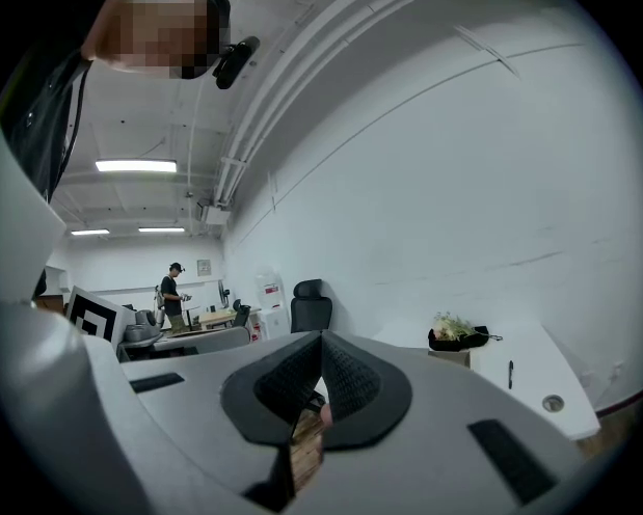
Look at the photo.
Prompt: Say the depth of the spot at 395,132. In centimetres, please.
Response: 79.1 cm

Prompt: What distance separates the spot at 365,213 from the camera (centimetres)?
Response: 102.5 cm

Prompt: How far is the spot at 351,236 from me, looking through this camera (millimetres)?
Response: 1120 mm

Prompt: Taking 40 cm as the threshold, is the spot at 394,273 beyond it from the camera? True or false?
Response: True

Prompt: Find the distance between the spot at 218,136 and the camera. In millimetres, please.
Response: 1998 mm

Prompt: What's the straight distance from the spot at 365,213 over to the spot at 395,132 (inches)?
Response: 22.9 in

